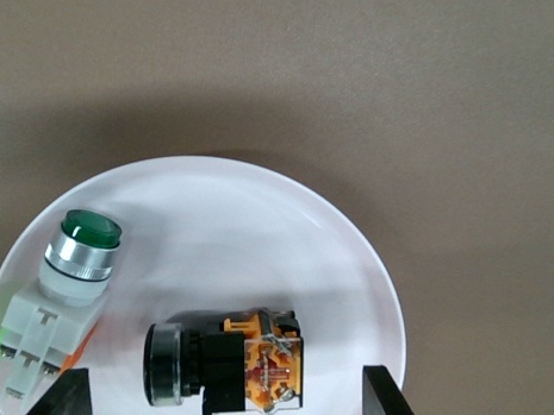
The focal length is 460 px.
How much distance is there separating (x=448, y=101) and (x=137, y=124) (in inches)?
5.27

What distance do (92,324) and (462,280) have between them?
169 millimetres

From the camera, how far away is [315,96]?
197 mm

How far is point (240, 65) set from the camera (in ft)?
0.631

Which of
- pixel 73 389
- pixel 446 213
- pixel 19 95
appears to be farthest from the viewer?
pixel 446 213

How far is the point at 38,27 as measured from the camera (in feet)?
0.604

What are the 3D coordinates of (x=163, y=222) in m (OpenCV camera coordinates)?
(-0.050, 0.007, 0.200)

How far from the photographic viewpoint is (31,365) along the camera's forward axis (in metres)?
0.177

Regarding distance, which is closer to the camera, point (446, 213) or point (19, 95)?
point (19, 95)

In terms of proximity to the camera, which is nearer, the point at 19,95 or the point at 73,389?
the point at 73,389

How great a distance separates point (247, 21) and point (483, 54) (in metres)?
0.100

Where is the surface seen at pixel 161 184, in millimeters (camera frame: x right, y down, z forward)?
(-49, -10, 193)

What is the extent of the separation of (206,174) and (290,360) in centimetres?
8.6

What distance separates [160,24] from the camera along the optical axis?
187mm

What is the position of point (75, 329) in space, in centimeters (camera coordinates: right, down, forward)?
(-7.9, 4.8, 17.6)

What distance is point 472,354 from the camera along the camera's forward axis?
0.228m

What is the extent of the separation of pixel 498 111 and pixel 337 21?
0.262 feet

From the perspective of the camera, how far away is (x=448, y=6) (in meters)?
0.192

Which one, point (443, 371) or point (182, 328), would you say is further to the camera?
point (443, 371)

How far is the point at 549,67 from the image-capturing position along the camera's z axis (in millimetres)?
200

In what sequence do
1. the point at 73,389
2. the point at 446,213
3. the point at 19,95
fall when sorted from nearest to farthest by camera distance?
the point at 73,389, the point at 19,95, the point at 446,213

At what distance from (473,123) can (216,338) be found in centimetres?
14.4

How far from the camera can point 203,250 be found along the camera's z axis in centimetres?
20.5
